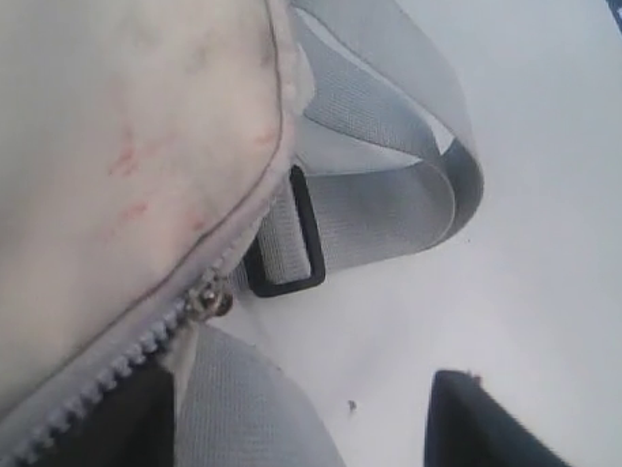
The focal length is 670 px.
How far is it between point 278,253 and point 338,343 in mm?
46

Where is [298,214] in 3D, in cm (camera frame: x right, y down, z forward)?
(-0.4, -0.7, 23.9)

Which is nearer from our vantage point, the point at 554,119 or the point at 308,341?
the point at 308,341

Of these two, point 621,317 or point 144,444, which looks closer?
point 144,444

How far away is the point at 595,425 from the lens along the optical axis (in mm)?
343

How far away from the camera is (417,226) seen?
11.21 inches

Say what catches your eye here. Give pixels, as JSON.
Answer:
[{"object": "zipper slider", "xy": [215, 298]}]

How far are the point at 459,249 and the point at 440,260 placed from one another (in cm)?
1.5

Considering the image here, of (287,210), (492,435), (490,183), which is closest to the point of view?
(492,435)

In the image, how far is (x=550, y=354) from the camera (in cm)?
33.5

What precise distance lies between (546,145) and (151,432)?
13.13 inches

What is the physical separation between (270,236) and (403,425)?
0.313ft

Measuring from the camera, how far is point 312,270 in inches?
9.35

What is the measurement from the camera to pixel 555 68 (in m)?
0.409

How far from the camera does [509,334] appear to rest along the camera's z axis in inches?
12.55

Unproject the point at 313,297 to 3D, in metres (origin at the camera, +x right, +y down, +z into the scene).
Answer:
(0.001, 0.024, 0.251)

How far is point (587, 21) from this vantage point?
0.446m

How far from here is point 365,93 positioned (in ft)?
0.816
